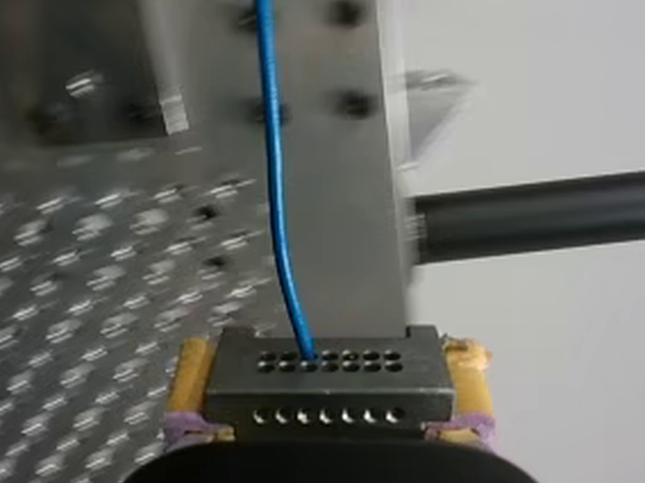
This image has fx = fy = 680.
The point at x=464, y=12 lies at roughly 11.1 inches from the camera.
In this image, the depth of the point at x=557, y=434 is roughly 14.5 inches.
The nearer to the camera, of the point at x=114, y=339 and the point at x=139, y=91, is the point at x=139, y=91.
